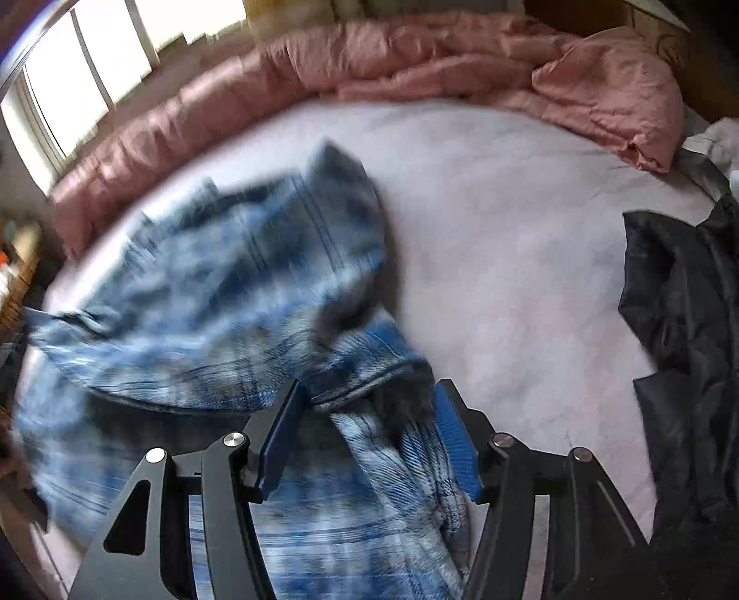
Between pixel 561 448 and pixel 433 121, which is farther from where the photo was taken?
pixel 433 121

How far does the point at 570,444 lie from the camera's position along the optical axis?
10.0 cm

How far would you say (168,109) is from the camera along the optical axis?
0.48 metres

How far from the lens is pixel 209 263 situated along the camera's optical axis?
0.25 metres

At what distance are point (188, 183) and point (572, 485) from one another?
2.196 ft

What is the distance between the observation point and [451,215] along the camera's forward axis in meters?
0.21

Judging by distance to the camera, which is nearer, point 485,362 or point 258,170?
point 485,362

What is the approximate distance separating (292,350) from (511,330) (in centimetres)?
11.6

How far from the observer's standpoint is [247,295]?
204mm

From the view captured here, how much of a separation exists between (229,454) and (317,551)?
8.4cm

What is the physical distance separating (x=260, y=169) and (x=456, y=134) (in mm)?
277

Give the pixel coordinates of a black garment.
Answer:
(683, 350)

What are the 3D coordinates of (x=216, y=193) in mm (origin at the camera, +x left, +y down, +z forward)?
(190, -148, 297)

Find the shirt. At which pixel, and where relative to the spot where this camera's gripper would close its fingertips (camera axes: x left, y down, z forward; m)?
[221, 295], offset (0.120, -0.049, 0.080)

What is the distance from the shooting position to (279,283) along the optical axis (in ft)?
0.66

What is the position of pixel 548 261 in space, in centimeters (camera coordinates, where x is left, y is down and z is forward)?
(-12.2, -3.4, 16.2)

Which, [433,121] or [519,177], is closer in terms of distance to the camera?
[519,177]

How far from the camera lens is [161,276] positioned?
26.9cm

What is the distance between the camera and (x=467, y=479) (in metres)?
0.07
